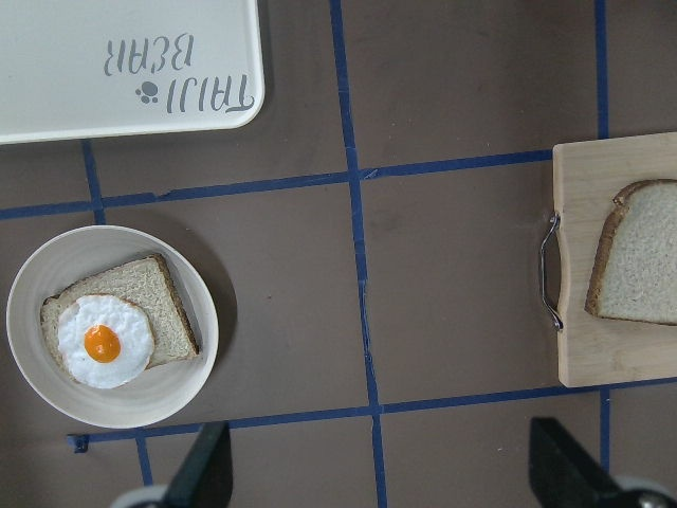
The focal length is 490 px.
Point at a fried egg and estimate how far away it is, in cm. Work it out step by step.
Location: (107, 343)
Edge pixels: (58, 341), (153, 341)
Span in the image = 153 - 58 = 95 px
Actual span ≈ 9.1 cm
Depth = focal length · actual span / span in the image = 490 · 9.1 / 95 = 46.9 cm
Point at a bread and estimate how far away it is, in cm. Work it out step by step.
Location: (633, 279)
Edge pixels: (630, 184), (630, 320)
Span in the image = 320 - 184 = 136 px
Actual span ≈ 12.6 cm
Depth = focal length · actual span / span in the image = 490 · 12.6 / 136 = 45.4 cm
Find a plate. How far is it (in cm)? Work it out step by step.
Location: (80, 253)
Edge pixels: (112, 225), (112, 428)
Span in the image = 428 - 225 = 203 px
Actual span ≈ 19.9 cm
Depth = focal length · actual span / span in the image = 490 · 19.9 / 203 = 48.0 cm
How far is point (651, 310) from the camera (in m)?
0.46
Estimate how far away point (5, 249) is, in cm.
47.5
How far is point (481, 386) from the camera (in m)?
0.50
